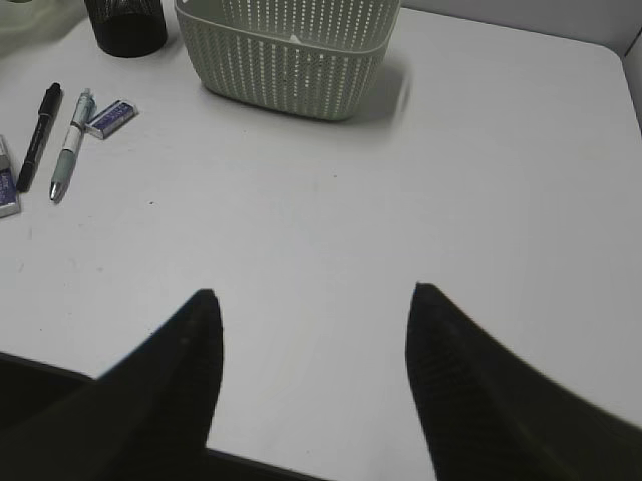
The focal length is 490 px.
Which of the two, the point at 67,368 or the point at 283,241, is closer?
the point at 67,368

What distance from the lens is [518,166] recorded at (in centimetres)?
48.8

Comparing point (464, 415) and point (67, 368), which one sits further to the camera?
point (67, 368)

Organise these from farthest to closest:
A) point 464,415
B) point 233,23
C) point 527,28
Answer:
1. point 527,28
2. point 233,23
3. point 464,415

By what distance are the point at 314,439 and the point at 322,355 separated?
0.184 feet

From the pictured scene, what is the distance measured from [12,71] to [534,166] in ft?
1.77

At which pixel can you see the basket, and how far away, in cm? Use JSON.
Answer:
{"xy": [292, 45], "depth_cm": 42.9}

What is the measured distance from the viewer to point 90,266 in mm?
381

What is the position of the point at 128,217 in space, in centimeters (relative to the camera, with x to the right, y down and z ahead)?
(-16.2, -0.4, 41.1)

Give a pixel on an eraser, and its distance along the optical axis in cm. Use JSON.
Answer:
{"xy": [111, 119], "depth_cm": 46.8}

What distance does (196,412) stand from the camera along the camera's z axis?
0.10m

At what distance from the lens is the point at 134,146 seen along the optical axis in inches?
18.20

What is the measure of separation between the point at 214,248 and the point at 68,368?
0.13 metres

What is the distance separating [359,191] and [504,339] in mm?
173

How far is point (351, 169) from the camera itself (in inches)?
18.35

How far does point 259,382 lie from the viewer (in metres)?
0.34

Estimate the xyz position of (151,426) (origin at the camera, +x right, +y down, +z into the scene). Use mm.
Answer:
(-24, 29, 71)

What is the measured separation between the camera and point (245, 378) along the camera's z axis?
13.26 inches

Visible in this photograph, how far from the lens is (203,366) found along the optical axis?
0.10 meters
